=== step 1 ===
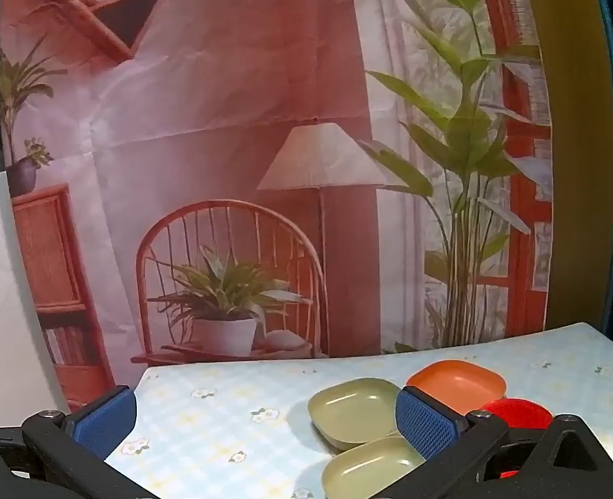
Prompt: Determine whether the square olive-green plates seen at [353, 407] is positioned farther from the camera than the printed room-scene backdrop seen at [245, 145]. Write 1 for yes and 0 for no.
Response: 0

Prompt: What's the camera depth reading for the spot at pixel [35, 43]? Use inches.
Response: Approximately 23.4 inches.

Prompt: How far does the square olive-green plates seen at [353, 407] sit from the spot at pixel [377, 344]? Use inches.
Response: It comes to 10.0 inches.

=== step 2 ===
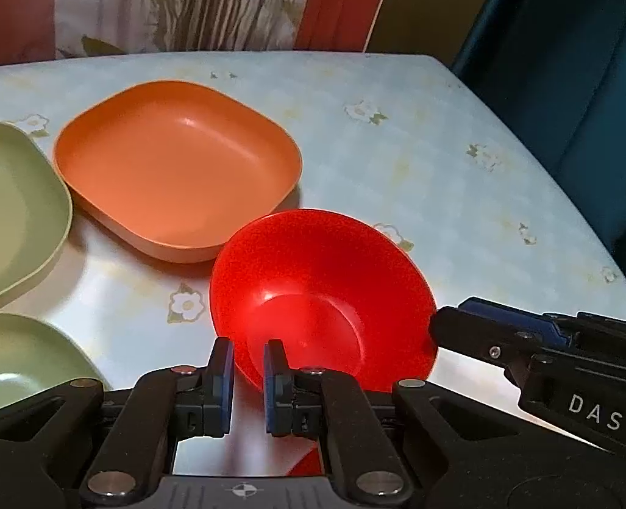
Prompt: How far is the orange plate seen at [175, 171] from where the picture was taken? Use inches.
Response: 11.2 inches from the camera.

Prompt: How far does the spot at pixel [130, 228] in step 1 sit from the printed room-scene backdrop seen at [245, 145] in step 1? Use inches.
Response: Around 10.5 inches.

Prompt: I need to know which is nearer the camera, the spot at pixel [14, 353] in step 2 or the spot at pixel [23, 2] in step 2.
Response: Pretty sure it's the spot at pixel [14, 353] in step 2.

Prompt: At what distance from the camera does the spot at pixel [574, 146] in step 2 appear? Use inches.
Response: It's 18.1 inches away.

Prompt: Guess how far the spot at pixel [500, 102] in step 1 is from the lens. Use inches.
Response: The depth is 26.5 inches.

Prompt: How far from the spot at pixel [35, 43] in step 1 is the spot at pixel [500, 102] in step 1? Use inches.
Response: Looks like 36.5 inches.

